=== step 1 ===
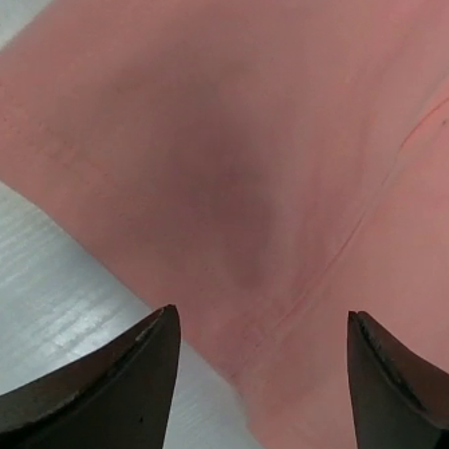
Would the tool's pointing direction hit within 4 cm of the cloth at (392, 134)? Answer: No
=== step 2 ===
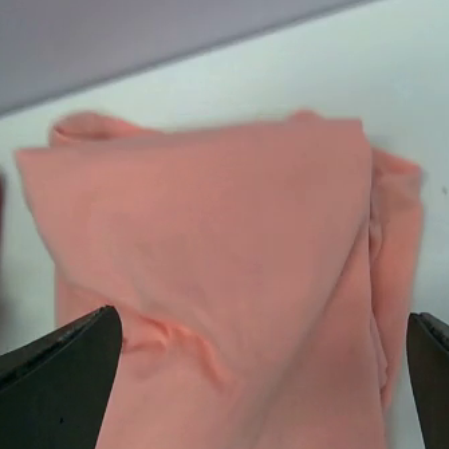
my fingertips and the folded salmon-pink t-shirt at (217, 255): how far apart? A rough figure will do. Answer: About 16 cm from the folded salmon-pink t-shirt at (217, 255).
